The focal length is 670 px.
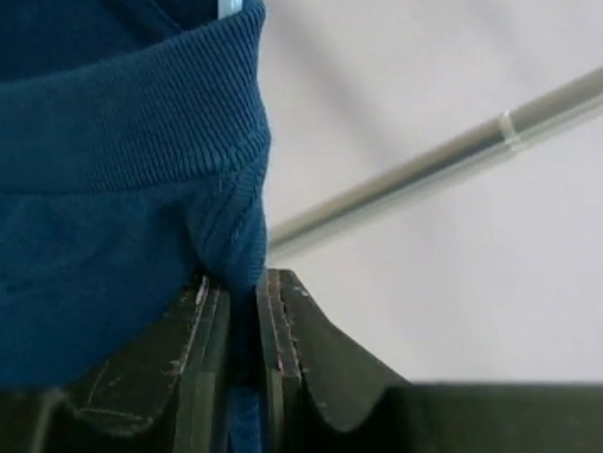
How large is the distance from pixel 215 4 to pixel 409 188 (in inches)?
9.54

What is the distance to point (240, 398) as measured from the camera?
123mm

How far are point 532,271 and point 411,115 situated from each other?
0.560 feet

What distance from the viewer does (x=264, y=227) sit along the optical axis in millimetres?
129

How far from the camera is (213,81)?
0.404 feet

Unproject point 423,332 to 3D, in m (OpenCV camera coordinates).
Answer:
(0.116, 0.101, 0.661)

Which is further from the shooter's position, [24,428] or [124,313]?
[124,313]

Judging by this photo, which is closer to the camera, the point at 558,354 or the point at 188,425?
the point at 188,425

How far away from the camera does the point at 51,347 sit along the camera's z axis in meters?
0.15

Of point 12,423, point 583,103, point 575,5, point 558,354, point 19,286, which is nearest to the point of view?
point 12,423

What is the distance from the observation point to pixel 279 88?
58.4 centimetres

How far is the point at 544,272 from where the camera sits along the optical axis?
1.923 ft

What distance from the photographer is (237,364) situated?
123mm

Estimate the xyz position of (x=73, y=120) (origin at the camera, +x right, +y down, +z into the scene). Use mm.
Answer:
(-46, -21, 131)

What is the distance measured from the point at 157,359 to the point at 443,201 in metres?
0.52

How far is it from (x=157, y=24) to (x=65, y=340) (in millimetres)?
74

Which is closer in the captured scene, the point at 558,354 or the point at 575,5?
the point at 575,5

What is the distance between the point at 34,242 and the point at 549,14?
1.456 ft

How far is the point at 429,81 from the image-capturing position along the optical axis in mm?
537

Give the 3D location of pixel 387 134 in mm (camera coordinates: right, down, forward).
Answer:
(72, -79, 571)

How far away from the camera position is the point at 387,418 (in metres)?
0.04

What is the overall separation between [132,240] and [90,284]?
16mm

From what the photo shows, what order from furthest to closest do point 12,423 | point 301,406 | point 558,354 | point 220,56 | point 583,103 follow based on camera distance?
point 558,354
point 583,103
point 220,56
point 301,406
point 12,423
